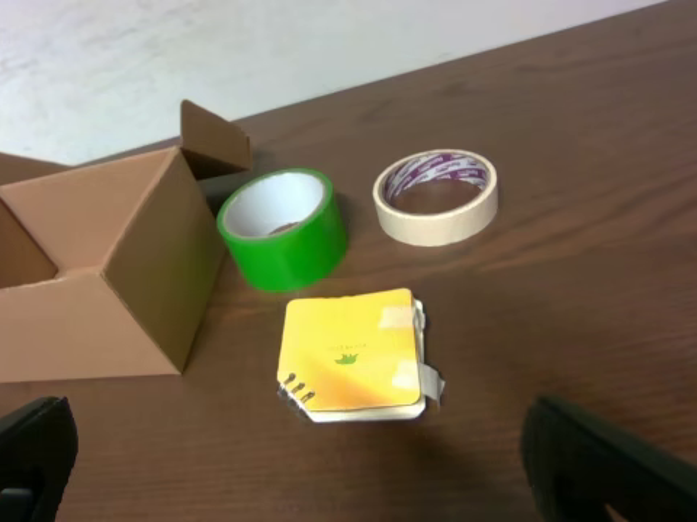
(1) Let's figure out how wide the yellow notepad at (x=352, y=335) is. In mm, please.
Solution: 82 millimetres
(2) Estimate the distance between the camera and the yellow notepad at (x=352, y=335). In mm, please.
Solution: 279 millimetres
